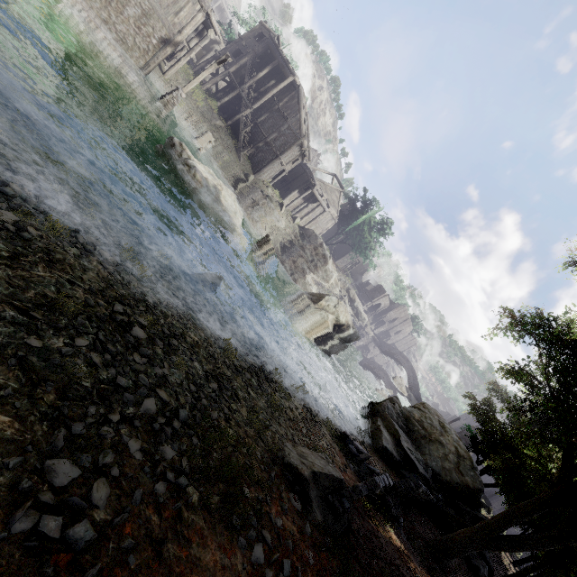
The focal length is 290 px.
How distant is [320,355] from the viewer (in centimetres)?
2031

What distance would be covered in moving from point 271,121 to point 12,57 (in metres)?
27.2

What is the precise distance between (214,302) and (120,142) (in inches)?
320

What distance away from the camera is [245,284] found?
50.3ft

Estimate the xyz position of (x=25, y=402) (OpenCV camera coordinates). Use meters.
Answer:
(-2.24, 0.97, 2.46)

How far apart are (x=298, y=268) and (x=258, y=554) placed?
32.1 metres

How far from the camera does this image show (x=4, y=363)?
2562 mm

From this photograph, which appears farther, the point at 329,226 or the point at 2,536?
the point at 329,226

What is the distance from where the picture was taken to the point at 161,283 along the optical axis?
683 cm

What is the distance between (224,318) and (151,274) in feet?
9.20

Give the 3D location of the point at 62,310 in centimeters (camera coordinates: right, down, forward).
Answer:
(-279, 27, 357)

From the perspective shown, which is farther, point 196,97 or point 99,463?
point 196,97

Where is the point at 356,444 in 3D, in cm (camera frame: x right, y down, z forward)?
(227, 522, 963)

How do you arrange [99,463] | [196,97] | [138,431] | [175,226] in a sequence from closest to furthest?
[99,463] → [138,431] → [175,226] → [196,97]

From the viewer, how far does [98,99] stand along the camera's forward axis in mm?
12422

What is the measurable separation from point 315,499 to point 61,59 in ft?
56.4

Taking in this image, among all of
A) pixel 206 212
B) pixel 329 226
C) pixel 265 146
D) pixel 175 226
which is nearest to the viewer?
pixel 175 226

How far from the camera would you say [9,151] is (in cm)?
545

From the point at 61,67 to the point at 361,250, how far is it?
148 ft

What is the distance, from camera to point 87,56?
14086 millimetres

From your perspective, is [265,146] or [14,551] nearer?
[14,551]

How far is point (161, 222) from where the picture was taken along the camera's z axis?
10.4 metres

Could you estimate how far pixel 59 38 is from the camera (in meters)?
12.5
